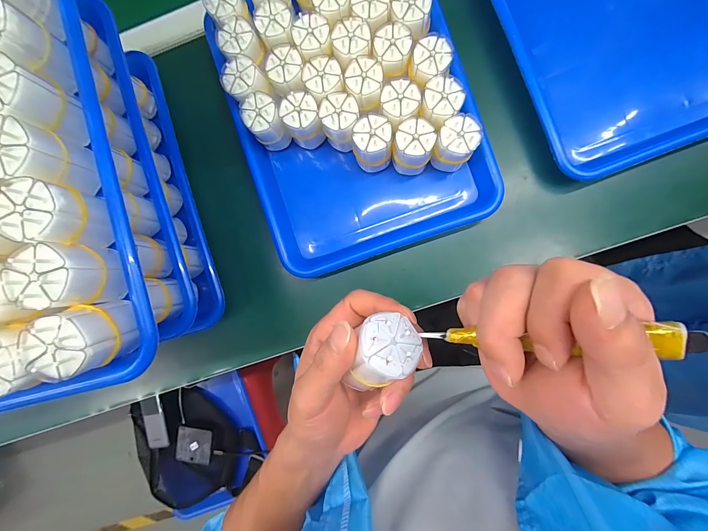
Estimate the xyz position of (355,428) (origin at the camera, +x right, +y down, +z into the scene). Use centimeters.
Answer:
(0.2, 12.5, 24.1)

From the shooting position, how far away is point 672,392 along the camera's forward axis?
1.938 feet

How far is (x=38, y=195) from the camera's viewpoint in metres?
0.186

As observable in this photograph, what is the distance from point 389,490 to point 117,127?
0.403 m

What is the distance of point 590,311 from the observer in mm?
115

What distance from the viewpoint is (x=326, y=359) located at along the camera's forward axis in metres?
0.188

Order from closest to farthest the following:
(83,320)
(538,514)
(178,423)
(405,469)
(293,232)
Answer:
(83,320) < (538,514) < (405,469) < (293,232) < (178,423)

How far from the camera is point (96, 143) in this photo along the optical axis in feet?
0.709

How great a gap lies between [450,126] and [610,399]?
0.820 ft

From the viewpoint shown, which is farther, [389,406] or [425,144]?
[425,144]

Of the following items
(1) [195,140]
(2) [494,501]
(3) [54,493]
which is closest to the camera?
(2) [494,501]

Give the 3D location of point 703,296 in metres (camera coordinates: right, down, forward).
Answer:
(0.505, 0.044, 0.453)

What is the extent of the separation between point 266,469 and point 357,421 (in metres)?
0.102

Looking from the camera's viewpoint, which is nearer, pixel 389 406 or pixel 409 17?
pixel 389 406

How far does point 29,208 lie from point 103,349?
94 millimetres

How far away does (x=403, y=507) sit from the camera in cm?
25.4

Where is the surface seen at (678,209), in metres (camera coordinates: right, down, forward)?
(0.350, -0.061, 0.339)

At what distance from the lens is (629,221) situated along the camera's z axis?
347mm

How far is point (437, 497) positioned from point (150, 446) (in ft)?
2.300

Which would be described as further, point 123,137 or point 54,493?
point 54,493

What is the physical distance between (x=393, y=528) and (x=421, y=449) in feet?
0.287

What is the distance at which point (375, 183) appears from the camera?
373mm

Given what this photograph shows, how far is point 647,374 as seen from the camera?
120 mm
